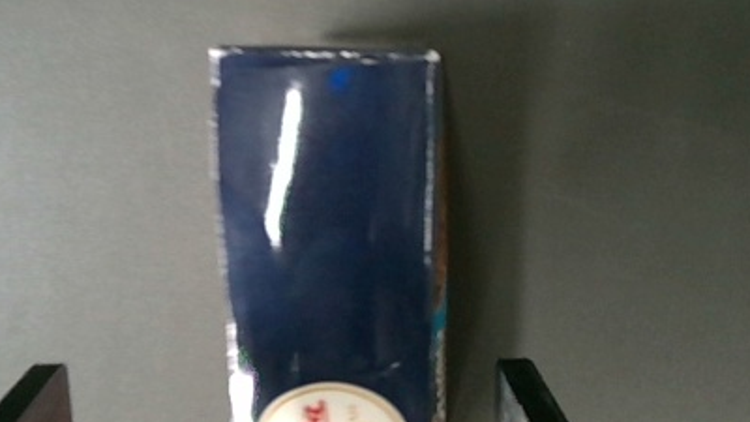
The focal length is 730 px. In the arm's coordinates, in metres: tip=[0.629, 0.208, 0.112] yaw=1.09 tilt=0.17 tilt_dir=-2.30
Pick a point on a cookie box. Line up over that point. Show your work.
Cookie box: pixel (329, 308)
Spot straight below the gripper: (285, 342)
Offset right in the image: about 0.011 m
Offset up in the image: about 0.009 m
Image right, in the arm's axes = (cos(yaw), sin(yaw)) = (cos(1.09), sin(1.09)) = (0.462, 0.887)
Image up, in the arm's axes = (-sin(yaw), cos(yaw)) = (-0.887, 0.462)
Move = offset right * image right + offset up * image up = 0.011 * (0.462, 0.887) + 0.009 * (-0.887, 0.462) = (-0.003, 0.014) m
New position = tip + move = (0.629, 0.208) + (-0.003, 0.014) = (0.626, 0.222) m
Length of the move = sqrt((-0.003)^2 + 0.014^2) = 0.014 m
Lined up before the move (within 0.02 m)? 0.014 < 0.02, so yes
